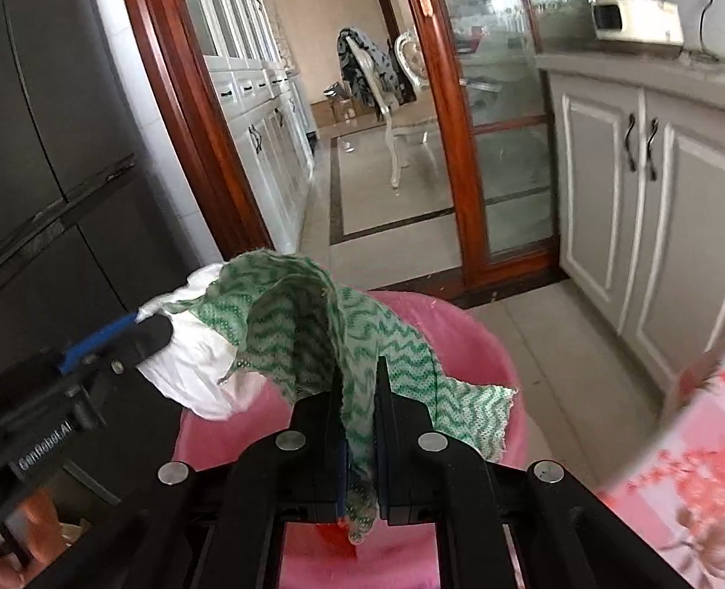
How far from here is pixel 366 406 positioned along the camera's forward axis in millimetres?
93

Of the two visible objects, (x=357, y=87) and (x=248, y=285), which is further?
(x=357, y=87)

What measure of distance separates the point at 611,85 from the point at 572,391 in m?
0.769

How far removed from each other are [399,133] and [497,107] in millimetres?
1228

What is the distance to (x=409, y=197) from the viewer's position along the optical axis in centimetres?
222.1

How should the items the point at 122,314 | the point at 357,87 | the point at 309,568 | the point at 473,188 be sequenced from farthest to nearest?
1. the point at 357,87
2. the point at 473,188
3. the point at 122,314
4. the point at 309,568

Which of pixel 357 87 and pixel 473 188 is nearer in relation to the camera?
pixel 473 188

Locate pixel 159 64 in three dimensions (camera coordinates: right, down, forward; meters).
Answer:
(-0.535, -0.601, 0.733)

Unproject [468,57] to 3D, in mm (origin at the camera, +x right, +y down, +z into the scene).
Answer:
(320, -702, 915)

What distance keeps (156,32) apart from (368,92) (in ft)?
5.430

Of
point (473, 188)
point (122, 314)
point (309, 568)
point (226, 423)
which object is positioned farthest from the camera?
point (473, 188)

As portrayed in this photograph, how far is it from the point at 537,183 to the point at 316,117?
4.430 meters

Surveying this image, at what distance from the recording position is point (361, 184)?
8.648 ft

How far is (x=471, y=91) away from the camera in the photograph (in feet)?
3.204

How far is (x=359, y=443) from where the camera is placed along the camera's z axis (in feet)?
0.287

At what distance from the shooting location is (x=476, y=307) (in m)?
1.265

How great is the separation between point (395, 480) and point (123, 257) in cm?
85.2

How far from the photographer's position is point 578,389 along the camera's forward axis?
873 millimetres

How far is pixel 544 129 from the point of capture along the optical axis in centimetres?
104.7

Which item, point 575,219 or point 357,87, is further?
point 357,87

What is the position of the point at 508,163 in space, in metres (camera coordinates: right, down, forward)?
(0.488, -0.432, 1.115)

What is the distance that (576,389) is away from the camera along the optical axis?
0.874 metres

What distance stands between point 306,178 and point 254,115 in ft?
4.119
